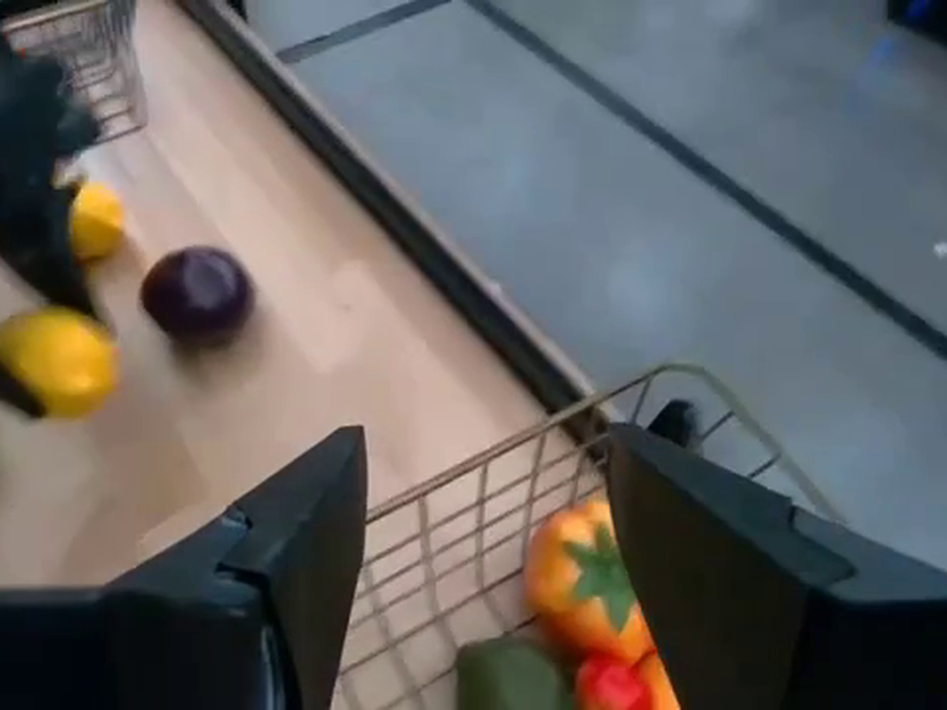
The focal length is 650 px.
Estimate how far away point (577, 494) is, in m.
0.381
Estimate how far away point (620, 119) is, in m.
1.787
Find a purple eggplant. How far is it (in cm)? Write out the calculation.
Position in the image: (198, 292)
Opposite edges: (162, 257), (238, 332)
Apparent span = √((238 - 162)² + (332 - 257)²) = 107 px
Physical span ≈ 6.5 cm
Depth = focal length · physical span / apparent span = 650 · 6.5 / 107 = 39.5 cm
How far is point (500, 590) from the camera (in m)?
0.352
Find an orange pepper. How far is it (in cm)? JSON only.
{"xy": [579, 576], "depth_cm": 30.0}
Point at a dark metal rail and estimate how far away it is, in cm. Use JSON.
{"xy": [462, 296], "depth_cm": 43.6}
